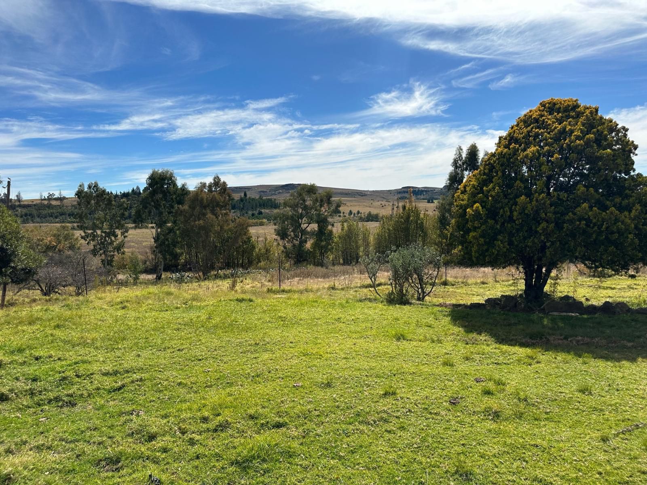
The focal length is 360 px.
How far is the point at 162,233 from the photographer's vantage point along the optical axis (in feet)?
110

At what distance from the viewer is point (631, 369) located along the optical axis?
23.9ft

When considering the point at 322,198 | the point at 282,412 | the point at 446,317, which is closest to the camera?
the point at 282,412

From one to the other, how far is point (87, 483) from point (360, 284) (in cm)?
1756

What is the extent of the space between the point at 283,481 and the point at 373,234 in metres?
37.5

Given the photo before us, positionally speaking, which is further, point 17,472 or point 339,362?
point 339,362

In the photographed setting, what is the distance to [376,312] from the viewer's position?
40.8ft

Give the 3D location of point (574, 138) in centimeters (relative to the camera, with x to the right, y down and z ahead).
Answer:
(796, -331, 1141)

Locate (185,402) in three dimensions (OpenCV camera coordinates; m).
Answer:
(-2.33, 2.70, 6.05)

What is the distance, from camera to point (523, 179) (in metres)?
12.4

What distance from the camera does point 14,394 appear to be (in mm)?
6266

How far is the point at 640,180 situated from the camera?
1146 cm

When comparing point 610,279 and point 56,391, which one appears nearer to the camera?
point 56,391

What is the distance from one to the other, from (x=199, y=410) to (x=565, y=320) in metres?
11.0

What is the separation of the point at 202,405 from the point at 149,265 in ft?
123

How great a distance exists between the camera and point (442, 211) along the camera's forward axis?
3538 cm

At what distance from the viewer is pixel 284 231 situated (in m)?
41.0

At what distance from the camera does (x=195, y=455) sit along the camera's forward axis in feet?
15.4

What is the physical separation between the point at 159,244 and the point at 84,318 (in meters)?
24.4

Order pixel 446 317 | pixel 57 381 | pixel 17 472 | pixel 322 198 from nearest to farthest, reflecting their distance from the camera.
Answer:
pixel 17 472
pixel 57 381
pixel 446 317
pixel 322 198

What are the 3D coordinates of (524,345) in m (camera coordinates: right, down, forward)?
(5.13, 2.63, 9.18)

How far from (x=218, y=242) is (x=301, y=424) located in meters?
29.7

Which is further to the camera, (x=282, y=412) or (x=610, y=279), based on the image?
(x=610, y=279)
